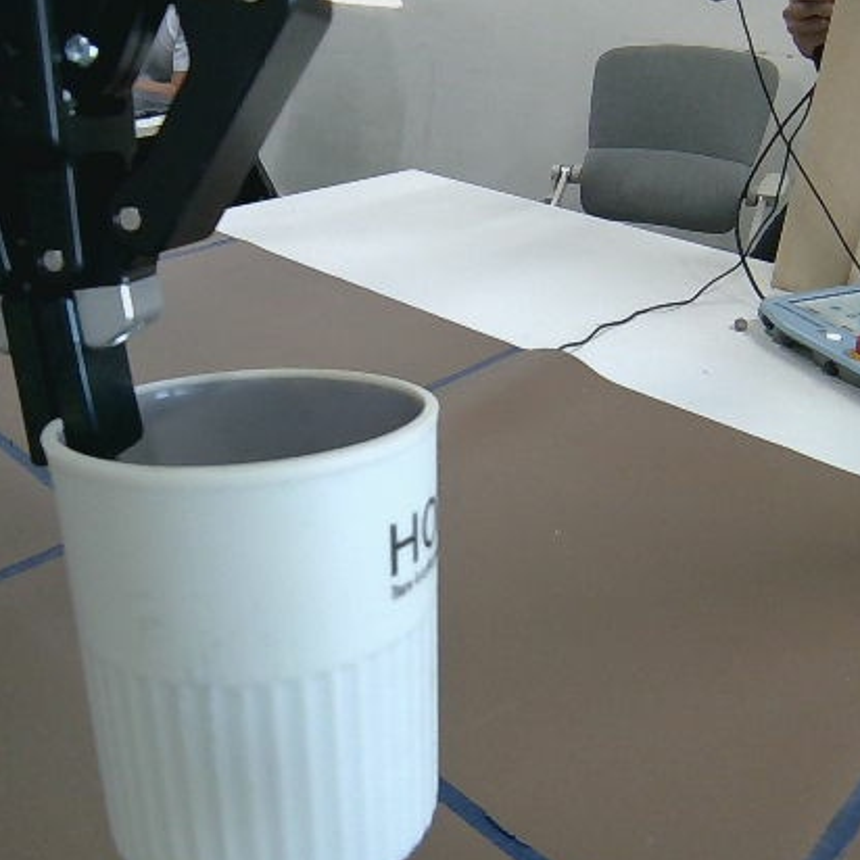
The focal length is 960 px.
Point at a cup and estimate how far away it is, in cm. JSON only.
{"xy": [251, 552], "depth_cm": 20.0}
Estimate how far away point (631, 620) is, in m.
0.515
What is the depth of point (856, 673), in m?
0.484
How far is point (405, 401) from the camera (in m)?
0.240
